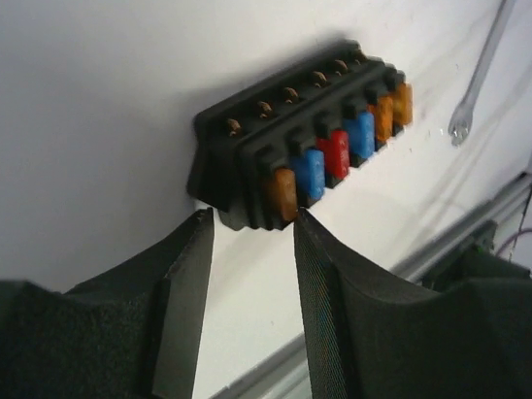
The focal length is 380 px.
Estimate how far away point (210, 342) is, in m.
0.18
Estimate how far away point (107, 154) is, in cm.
12.0
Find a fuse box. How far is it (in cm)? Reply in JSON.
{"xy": [280, 142], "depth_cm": 13.4}
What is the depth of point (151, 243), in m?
0.14
